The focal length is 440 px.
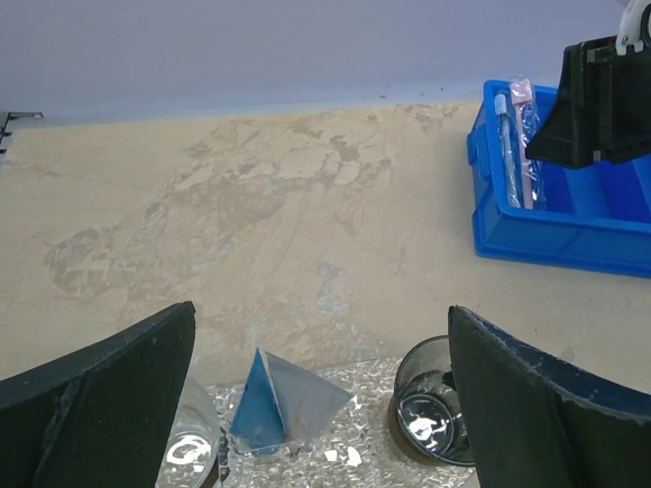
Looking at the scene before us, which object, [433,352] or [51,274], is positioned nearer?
[433,352]

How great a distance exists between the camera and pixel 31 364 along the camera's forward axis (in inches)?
15.40

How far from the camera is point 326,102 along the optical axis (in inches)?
23.41

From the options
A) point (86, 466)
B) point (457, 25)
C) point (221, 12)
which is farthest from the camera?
point (457, 25)

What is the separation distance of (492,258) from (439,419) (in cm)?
19.2

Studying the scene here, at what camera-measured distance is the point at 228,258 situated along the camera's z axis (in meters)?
0.456

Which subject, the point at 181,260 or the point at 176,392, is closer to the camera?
the point at 176,392

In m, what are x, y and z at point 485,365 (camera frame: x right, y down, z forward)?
(0.040, 0.030, 0.107)

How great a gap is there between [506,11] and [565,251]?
0.323m

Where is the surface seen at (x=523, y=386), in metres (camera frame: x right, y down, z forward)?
(0.040, 0.029, 0.086)

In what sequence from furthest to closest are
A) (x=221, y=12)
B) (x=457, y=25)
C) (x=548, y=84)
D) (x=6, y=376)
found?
(x=548, y=84)
(x=457, y=25)
(x=221, y=12)
(x=6, y=376)

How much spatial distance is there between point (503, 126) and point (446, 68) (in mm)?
168

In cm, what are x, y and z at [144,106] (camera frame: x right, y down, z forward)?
(-23.7, -18.0, 57.8)

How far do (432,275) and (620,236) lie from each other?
18.4 cm

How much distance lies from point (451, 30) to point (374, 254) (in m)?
0.322

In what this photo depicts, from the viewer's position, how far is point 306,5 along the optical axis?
1.658ft

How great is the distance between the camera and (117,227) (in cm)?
47.1

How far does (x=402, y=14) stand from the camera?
1.741ft

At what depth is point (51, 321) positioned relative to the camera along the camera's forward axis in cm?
41.3

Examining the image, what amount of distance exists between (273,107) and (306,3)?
0.134 m

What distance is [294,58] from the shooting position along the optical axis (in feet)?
1.837

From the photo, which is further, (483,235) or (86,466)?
(483,235)

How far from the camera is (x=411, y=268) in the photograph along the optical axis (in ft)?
1.502
